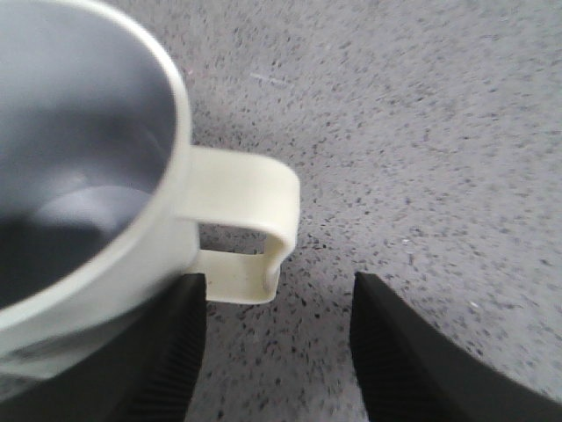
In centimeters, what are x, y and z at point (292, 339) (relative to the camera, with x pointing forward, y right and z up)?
(16.7, 0.6, -5.3)

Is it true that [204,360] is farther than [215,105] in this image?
No

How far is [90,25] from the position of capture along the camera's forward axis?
10.9 centimetres

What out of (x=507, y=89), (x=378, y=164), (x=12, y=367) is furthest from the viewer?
(x=507, y=89)

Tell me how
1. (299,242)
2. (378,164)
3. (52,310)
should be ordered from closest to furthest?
(52,310), (299,242), (378,164)

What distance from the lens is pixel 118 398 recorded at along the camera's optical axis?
0.064 meters

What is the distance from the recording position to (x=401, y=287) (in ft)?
0.597

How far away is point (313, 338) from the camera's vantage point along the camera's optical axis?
168mm

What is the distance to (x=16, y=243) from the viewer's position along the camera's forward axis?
0.171m

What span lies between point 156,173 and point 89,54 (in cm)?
6.2

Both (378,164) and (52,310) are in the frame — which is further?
(378,164)

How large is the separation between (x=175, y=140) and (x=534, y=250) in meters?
0.175

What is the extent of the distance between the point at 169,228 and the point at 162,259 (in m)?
0.011

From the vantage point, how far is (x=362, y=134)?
216mm

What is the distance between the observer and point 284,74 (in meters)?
0.229

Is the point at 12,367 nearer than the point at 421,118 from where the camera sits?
Yes

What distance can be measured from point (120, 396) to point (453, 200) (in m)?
0.178

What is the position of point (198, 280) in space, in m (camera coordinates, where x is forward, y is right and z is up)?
(0.113, -0.021, -0.021)

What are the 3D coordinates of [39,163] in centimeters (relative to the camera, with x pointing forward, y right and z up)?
(15.8, -8.7, 1.3)

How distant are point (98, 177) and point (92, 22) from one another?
81mm

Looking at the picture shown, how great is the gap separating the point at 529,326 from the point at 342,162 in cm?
10.5

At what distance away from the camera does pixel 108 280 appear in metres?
0.083

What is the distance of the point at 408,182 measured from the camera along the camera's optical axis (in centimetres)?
20.6
